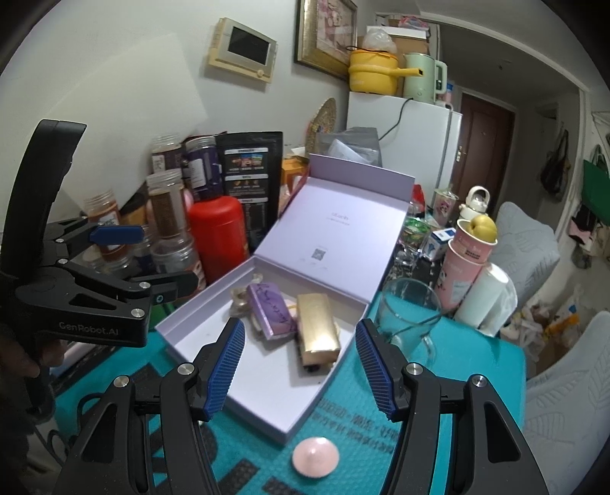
How far does the camera sit from the spot at pixel x=416, y=121? Answer: 762 millimetres
dist the spot at pixel x=310, y=66 to the spot at pixel x=359, y=168? Answer: 624 millimetres
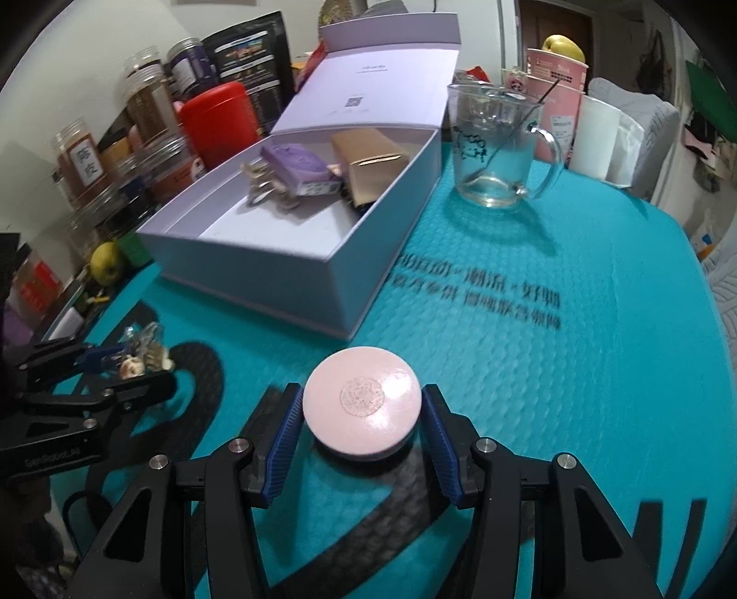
How far does the camera sit from the spot at pixel x=561, y=116? Answer: 230 millimetres
dist the spot at pixel x=244, y=271 to the spot at pixel x=399, y=473? Answer: 136 millimetres
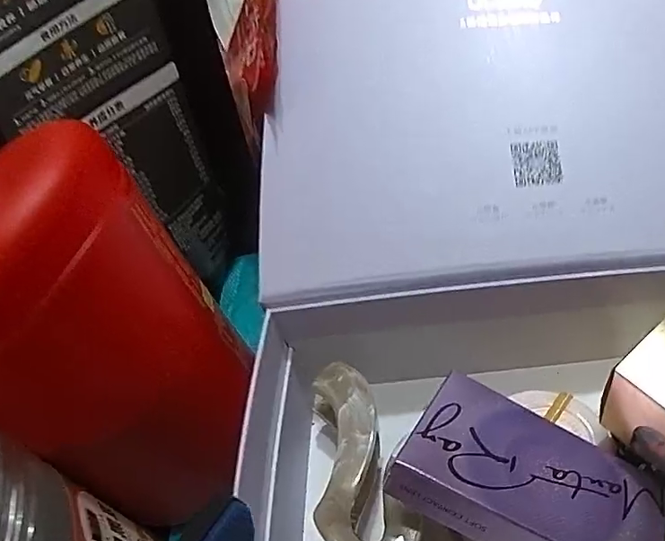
How far does the camera sit from the spot at pixel x=544, y=204? Answer: 195 millimetres
dist the spot at pixel x=252, y=73 to the spot at pixel x=616, y=6? Answer: 173 millimetres
